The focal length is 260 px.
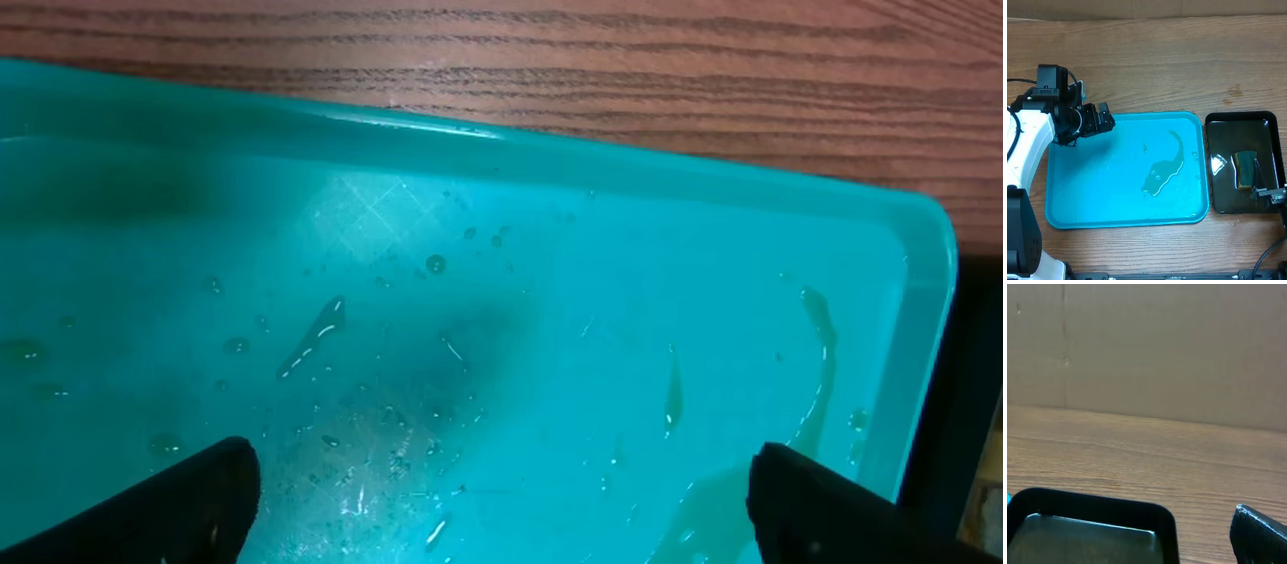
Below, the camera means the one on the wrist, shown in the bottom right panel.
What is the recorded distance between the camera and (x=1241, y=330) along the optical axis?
0.547 metres

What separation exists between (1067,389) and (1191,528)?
41.3 cm

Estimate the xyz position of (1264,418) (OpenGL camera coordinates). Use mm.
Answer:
(260, 12, -639)

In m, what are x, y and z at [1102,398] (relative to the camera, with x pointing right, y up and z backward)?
(-0.107, 0.060, -0.611)

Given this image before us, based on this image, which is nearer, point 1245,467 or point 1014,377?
point 1245,467

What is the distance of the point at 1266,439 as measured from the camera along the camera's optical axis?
0.603 metres

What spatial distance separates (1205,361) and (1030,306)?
38.4 cm

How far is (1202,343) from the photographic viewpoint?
556 mm

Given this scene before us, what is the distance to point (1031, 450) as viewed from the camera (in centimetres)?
44.2

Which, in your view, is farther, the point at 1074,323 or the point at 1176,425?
the point at 1176,425

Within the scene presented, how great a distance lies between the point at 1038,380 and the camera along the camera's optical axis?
58.6 centimetres

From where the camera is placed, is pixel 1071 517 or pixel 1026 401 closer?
pixel 1071 517

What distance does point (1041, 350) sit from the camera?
0.552 m

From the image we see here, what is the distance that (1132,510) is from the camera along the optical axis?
0.314m

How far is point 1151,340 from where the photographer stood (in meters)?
0.549

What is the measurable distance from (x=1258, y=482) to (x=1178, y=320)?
0.331m

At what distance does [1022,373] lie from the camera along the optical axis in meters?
0.578

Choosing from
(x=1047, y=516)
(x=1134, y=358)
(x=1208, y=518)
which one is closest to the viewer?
(x=1047, y=516)

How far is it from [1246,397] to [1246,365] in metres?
0.071

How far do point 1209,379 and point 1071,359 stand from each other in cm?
30.5

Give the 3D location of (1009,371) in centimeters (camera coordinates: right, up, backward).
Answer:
(-32.4, 12.5, -57.4)

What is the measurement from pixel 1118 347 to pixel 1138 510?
1.191ft

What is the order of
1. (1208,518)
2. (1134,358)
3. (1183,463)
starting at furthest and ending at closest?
(1134,358), (1183,463), (1208,518)
